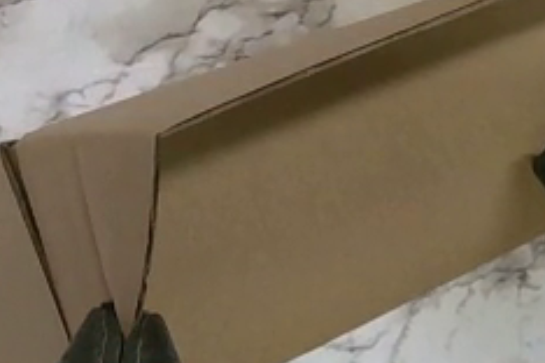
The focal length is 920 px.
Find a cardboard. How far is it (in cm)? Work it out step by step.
Position in the image: (266, 201)
Edges: (322, 33), (413, 295)
Size in the image = √((413 - 322)² + (295 - 33)²) = 277 px
True size ≈ 6.1 cm
Depth = focal length · true size / size in the image = 920 · 6.1 / 277 = 20.3 cm
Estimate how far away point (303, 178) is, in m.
0.195
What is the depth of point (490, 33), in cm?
22.3
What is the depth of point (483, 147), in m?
0.217
